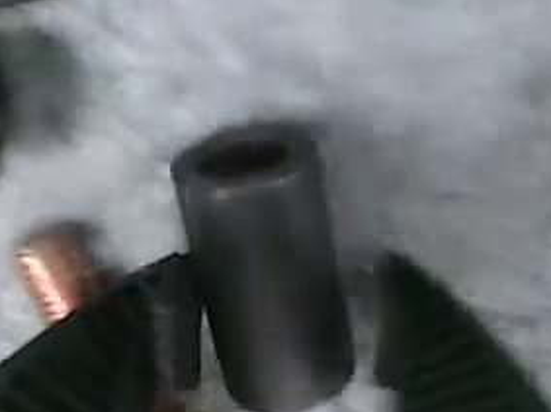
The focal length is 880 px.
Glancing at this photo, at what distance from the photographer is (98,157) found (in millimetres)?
114

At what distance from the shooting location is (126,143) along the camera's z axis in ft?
0.370

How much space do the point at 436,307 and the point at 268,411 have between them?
25 millimetres

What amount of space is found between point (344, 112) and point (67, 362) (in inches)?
1.77

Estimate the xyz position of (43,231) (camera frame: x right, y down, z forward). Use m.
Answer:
(-0.031, 0.003, 0.119)

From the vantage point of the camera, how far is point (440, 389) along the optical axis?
0.100 m

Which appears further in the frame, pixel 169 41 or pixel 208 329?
pixel 208 329

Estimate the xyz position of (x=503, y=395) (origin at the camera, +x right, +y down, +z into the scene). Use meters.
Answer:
(0.025, 0.021, 0.098)

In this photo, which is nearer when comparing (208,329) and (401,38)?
(401,38)

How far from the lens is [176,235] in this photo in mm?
119

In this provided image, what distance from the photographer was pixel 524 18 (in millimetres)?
105

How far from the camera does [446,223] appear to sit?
118 mm

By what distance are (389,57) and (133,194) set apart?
0.038 m

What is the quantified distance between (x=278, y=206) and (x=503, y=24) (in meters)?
0.035

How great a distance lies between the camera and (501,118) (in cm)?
11.1

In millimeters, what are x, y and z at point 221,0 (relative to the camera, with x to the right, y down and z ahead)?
(-6, -25, 104)

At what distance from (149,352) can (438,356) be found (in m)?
0.036

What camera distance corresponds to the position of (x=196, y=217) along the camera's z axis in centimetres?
10.3

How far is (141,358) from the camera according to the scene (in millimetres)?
109
